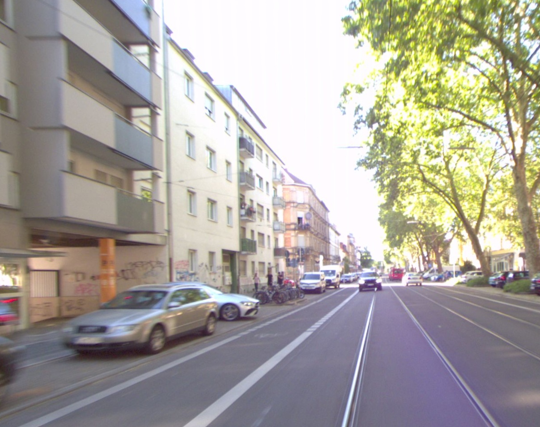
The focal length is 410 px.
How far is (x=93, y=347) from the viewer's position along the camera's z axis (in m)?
8.63

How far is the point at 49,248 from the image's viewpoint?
23.6 m

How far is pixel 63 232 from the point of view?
1675 cm

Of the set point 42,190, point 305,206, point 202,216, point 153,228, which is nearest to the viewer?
point 42,190

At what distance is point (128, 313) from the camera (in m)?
10.0

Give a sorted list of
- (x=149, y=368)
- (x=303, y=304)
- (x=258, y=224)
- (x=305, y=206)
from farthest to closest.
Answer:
(x=305, y=206), (x=258, y=224), (x=303, y=304), (x=149, y=368)

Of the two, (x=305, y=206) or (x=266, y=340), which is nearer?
(x=266, y=340)

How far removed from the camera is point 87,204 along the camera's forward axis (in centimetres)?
1561

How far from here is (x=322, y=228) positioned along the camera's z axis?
7719 cm

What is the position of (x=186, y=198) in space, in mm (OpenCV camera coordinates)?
(-4247, -684, 25408)

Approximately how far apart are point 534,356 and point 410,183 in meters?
34.2

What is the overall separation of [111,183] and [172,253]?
5176 millimetres

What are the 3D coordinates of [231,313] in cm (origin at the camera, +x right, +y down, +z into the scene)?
(-120, 357, 1486)

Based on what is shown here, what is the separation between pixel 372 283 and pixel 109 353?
2681 centimetres

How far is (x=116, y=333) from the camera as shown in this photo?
8.82 meters

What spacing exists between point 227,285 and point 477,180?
107 feet

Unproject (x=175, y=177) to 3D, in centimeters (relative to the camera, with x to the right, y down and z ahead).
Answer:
(-460, -173, 2448)

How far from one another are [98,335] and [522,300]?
19.2 metres

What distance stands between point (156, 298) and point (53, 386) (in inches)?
124

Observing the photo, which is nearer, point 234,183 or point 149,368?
point 149,368

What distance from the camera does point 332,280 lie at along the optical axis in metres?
41.9

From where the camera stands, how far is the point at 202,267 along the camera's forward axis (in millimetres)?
26619

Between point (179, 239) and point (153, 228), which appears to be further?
point (179, 239)
